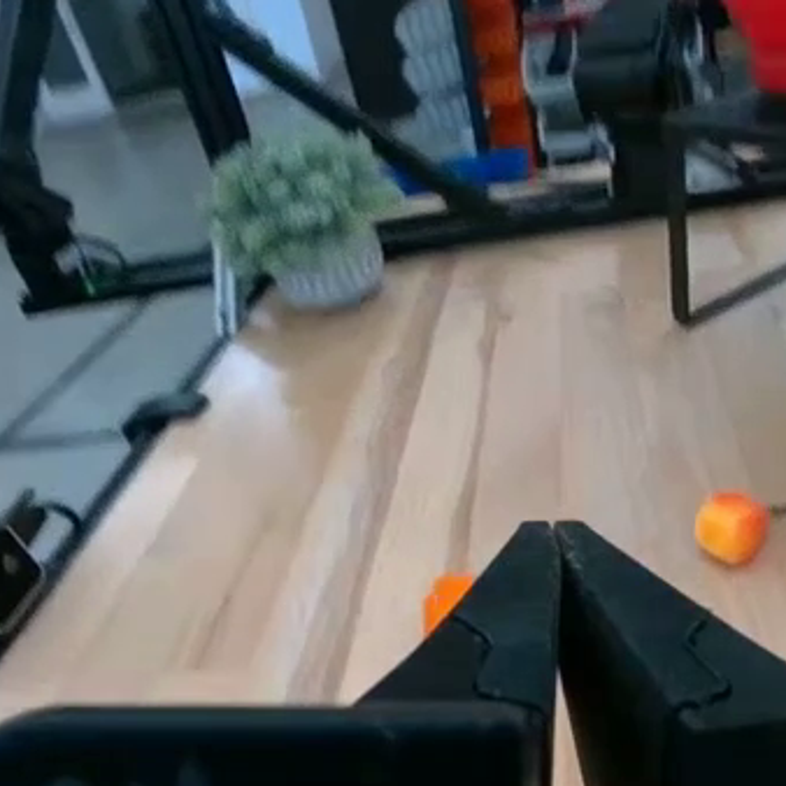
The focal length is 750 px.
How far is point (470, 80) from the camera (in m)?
2.65
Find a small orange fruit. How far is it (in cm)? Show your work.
Location: (733, 522)
Edge pixels: (710, 555), (752, 499)
Size in the image = sqrt((752 - 710)**2 + (555 - 499)**2) = 70 px
Physical size ~ 3.0 cm
Depth = focal length * physical size / size in the image = 750 * 3.0 / 70 = 32.1 cm
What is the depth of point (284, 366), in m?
0.57
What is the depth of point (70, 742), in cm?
3.5
